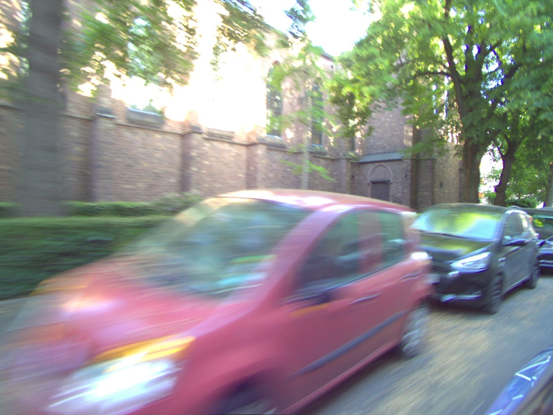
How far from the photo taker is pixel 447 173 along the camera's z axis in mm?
33539

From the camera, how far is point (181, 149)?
63.1 feet

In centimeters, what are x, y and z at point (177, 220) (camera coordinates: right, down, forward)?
(-87, 11, 297)

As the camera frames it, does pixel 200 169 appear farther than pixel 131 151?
Yes

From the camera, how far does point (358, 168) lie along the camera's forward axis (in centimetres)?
3211

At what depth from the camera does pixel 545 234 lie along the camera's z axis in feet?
26.6

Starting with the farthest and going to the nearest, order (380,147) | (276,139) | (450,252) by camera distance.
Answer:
(380,147), (276,139), (450,252)

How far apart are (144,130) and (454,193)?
98.3 ft

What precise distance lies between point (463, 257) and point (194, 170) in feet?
51.2

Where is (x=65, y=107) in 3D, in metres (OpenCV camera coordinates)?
(-3.71, -1.69, 5.76)

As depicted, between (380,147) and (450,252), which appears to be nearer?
(450,252)

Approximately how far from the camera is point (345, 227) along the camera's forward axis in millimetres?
2918

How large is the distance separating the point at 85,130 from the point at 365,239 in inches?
636

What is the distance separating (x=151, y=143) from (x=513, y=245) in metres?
16.7

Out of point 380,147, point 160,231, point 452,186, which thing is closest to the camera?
point 160,231

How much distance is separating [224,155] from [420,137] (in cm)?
1730

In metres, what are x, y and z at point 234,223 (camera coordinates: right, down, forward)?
(-0.32, 0.11, 2.54)

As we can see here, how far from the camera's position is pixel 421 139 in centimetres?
2923

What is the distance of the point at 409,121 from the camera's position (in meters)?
26.3

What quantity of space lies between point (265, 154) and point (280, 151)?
4.71 feet

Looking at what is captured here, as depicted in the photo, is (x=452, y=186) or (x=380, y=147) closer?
(x=380, y=147)

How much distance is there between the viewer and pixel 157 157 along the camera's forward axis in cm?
1828

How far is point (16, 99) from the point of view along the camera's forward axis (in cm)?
530
